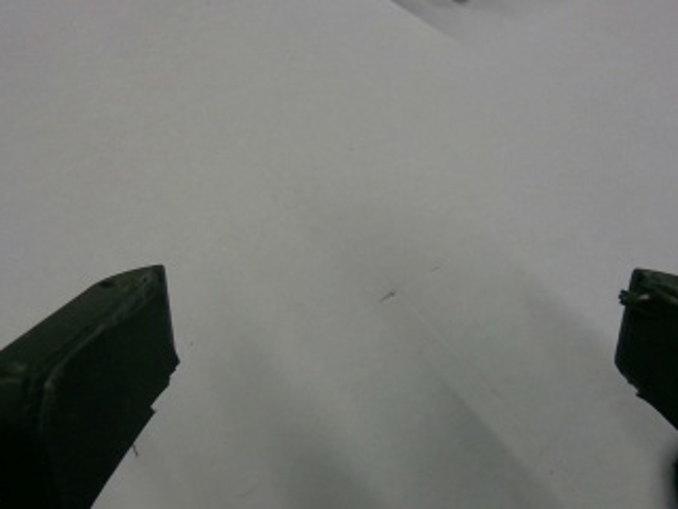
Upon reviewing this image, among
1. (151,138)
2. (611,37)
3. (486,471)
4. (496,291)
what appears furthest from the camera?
(611,37)

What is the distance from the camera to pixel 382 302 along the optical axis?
0.494 feet

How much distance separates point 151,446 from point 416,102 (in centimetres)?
16.5

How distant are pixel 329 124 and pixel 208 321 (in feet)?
0.321

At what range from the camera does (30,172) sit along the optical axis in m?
0.187

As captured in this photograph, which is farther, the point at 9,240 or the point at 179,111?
the point at 179,111

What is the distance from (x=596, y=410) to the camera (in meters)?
0.129

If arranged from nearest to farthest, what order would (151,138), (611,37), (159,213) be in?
(159,213), (151,138), (611,37)

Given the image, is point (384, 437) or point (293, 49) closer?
point (384, 437)

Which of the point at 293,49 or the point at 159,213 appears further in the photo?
the point at 293,49

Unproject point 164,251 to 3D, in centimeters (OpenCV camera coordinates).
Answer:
(-6.1, -0.1, 16.4)

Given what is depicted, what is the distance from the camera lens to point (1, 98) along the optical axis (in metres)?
0.212

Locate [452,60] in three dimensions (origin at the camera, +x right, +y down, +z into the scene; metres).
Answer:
(0.054, -0.093, 0.218)

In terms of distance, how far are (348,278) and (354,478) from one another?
6.1cm

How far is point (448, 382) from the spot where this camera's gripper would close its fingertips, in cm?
4.4

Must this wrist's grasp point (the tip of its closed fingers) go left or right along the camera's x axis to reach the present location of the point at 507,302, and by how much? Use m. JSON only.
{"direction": "right", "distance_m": 0.042}

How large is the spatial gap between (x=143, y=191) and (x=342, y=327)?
0.096 meters

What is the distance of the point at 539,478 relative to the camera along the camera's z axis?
0.396 ft

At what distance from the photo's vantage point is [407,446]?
12.7 cm

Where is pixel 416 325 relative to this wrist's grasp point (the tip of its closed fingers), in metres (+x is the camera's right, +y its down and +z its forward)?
(0.012, 0.016, 0.034)

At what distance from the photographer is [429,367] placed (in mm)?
138

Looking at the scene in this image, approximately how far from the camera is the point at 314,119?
0.649 feet

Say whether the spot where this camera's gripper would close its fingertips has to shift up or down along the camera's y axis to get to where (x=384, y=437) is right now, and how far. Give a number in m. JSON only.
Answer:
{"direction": "down", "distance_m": 0.045}

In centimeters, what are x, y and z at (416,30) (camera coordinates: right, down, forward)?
(3.9, -11.3, 23.1)

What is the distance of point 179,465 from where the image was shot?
0.126m

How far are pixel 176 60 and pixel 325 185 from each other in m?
0.109
